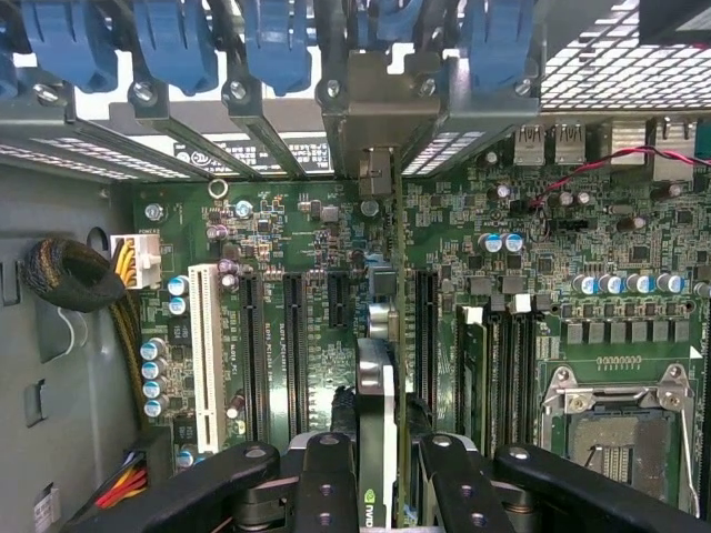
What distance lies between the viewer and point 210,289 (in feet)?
0.635

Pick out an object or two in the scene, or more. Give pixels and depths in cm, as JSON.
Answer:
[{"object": "blue latches", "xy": [277, 43], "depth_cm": 8.0}, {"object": "green motherboard", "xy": [300, 221], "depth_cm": 20.4}, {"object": "gpu", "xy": [377, 389], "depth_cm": 13.2}, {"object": "processor socket", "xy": [623, 434], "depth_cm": 21.3}]

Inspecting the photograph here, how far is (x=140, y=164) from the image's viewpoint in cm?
15.5

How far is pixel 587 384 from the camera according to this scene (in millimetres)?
212

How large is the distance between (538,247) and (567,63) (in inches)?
4.02

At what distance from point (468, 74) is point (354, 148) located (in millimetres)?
45

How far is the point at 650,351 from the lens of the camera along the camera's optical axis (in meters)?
0.211

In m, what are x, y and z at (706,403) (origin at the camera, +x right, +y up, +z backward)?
(0.174, -0.065, -0.214)

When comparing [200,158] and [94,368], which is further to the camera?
[94,368]

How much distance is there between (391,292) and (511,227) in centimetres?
8.8

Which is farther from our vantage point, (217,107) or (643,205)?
(643,205)

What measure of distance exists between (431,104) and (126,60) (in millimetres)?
65

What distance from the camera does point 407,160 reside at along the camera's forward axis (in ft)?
0.493

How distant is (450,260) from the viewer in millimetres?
206

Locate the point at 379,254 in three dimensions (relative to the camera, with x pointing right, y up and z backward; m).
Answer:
(0.012, 0.008, -0.204)

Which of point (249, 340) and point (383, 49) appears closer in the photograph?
point (383, 49)

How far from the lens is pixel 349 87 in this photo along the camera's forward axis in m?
0.093

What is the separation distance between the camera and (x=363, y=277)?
206 millimetres
